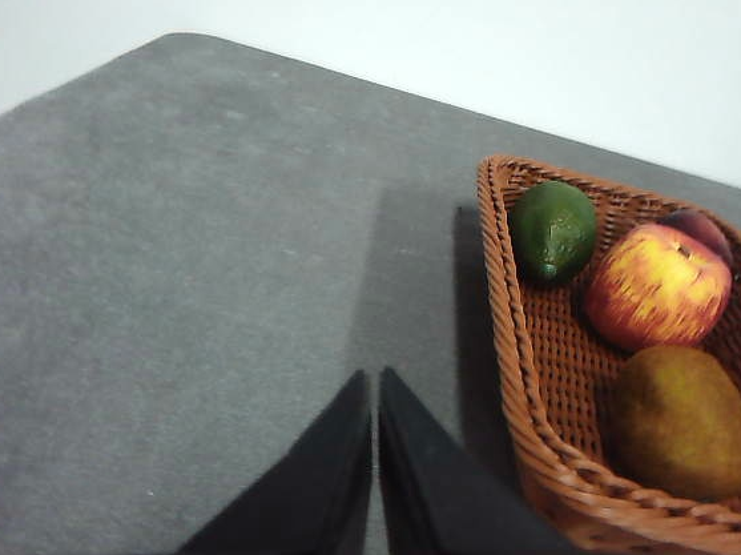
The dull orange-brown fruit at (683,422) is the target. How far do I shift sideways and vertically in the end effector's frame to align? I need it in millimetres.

right 127 millimetres / down 88 millimetres

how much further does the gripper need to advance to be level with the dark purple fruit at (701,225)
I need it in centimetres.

26.3 centimetres

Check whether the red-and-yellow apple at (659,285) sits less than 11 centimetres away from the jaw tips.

no

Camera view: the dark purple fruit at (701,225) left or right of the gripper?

right

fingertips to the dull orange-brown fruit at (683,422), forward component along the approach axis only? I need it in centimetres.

10.6 centimetres

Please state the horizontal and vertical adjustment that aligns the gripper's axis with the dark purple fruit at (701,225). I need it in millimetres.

right 207 millimetres / down 55 millimetres

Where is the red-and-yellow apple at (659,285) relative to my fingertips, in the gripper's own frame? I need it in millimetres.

right 149 millimetres / down 63 millimetres / forward 188 millimetres

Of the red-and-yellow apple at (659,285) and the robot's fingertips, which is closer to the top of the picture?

the red-and-yellow apple at (659,285)

